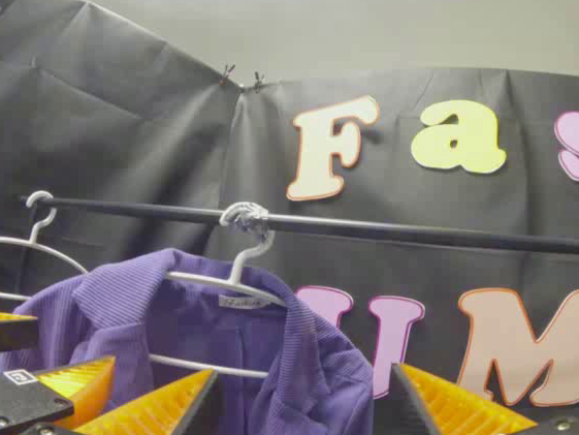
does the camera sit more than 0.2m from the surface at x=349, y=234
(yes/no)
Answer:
Yes.
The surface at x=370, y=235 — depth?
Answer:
From the lens, the surface at x=370, y=235 is about 0.306m away.
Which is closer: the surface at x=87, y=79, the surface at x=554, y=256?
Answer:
Looking at the surface at x=87, y=79 and the surface at x=554, y=256, the camera sits closer to the surface at x=554, y=256.
